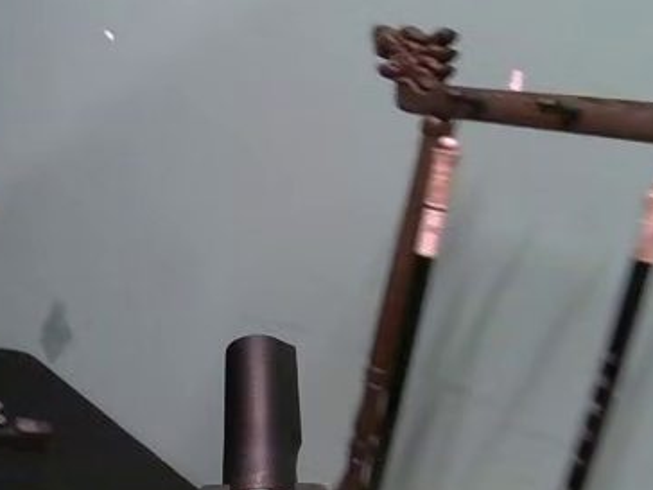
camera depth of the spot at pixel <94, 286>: 71cm
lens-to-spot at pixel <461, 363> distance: 44cm
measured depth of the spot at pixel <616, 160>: 38cm
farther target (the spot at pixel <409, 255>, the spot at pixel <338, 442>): the spot at pixel <338, 442>
